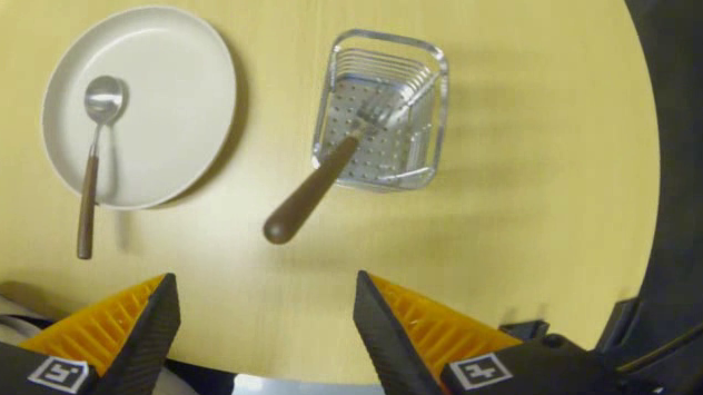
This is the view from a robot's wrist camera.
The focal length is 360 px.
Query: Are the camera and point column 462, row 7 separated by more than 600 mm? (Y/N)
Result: N
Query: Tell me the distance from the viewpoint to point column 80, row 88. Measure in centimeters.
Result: 27.7 cm
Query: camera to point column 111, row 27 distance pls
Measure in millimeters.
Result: 266 mm
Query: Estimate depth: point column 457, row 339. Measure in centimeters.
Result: 10.4 cm
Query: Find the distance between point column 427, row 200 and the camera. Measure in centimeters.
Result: 31.2 cm
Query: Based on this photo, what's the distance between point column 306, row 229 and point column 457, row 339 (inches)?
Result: 8.5 in
